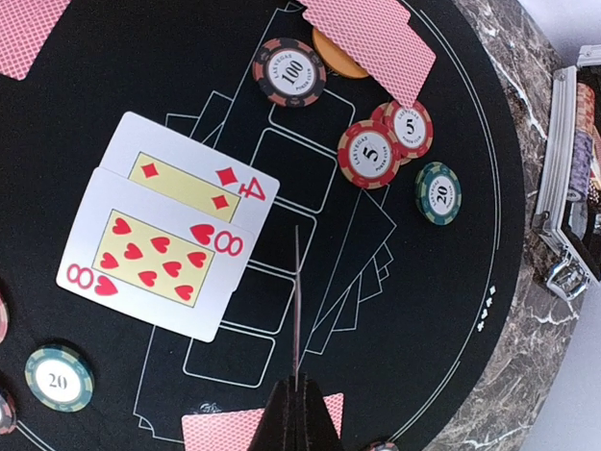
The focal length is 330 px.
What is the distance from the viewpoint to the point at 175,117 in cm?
14.8

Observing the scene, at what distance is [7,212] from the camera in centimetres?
11.8

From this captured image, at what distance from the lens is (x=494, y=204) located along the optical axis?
0.24 m

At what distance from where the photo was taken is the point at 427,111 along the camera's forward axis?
20.6 cm

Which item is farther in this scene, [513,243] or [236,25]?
[513,243]

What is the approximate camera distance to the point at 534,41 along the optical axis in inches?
10.62

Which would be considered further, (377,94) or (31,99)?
(377,94)

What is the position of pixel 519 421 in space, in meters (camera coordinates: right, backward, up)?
(0.296, -0.321, -0.263)

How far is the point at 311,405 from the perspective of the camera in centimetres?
7.4

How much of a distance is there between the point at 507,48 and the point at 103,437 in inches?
17.61

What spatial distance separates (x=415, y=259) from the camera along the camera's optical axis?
21.0 cm

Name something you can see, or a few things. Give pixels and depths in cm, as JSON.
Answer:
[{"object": "single card", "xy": [295, 302], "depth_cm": 17.7}]

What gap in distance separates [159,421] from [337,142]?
19.1cm

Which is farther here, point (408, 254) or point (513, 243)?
point (513, 243)

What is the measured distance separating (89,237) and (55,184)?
1.26 inches

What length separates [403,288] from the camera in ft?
0.68

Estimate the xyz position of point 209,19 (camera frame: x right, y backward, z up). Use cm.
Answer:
(-4.9, -14.9, 11.1)

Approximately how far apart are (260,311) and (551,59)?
429mm
